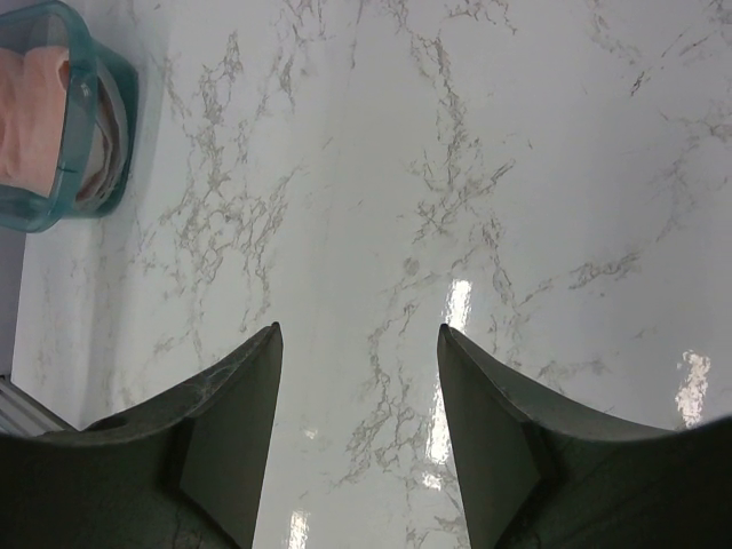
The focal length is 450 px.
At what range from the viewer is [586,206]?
262mm

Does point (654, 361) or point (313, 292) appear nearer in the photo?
point (654, 361)

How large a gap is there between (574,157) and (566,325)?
0.330 feet

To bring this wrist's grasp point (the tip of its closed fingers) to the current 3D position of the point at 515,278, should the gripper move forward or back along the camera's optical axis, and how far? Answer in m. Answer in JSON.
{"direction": "forward", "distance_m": 0.133}

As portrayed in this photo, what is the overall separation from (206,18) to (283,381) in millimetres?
378

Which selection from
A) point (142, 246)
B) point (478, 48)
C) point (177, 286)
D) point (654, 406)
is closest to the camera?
point (654, 406)

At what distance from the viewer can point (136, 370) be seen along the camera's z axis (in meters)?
0.508

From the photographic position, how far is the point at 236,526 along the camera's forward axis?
0.097 metres

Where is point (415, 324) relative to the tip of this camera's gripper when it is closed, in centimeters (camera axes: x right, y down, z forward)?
(3.9, 1.4, 17.0)

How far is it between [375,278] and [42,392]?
579mm

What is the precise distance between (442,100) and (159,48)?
0.371m

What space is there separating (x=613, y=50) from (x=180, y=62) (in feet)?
1.395

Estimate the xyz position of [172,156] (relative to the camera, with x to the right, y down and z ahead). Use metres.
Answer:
(-0.209, -0.130, 0.485)

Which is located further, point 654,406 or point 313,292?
point 313,292

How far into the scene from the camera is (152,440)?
6.1 cm

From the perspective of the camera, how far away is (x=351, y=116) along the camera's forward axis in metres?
0.356

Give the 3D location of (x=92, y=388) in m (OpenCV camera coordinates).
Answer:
(-0.344, 0.142, 0.560)

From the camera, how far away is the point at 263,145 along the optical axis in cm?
40.8

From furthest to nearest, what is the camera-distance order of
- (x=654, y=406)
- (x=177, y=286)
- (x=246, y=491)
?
(x=177, y=286) → (x=654, y=406) → (x=246, y=491)

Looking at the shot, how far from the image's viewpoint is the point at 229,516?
9.3 cm

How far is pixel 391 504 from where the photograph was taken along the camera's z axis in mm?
325

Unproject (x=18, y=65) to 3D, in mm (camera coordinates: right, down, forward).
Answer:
(-472, -287, 606)

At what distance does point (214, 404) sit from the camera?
0.085 meters

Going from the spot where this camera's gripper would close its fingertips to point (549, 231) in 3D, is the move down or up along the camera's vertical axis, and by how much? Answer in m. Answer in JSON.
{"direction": "up", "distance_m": 0.048}

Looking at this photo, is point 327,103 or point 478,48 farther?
point 327,103

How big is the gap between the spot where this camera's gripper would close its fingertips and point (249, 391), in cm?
4.9

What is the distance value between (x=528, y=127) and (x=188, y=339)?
37.1 centimetres
